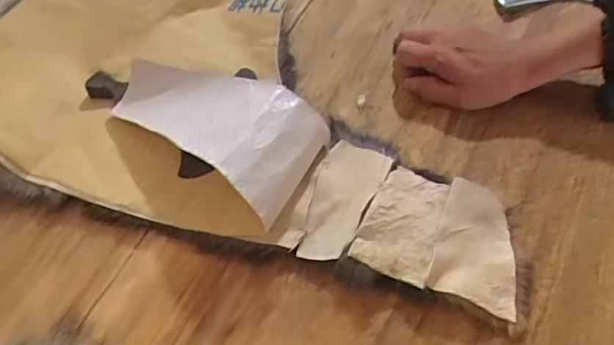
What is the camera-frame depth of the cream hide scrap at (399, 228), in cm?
41.1
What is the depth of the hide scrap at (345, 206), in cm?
43.5
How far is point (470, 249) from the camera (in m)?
0.394
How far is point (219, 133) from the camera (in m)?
0.436
